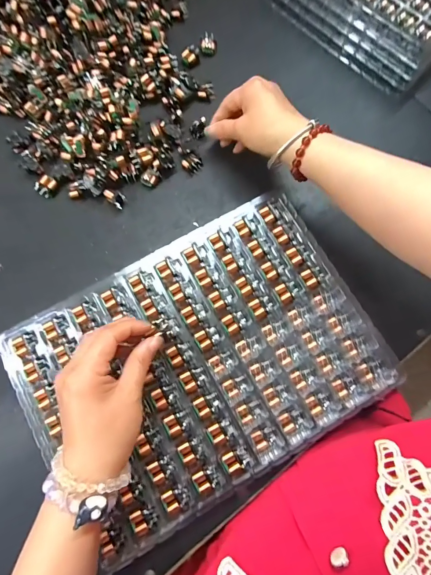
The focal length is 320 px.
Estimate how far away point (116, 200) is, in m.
0.360
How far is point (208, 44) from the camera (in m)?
0.416
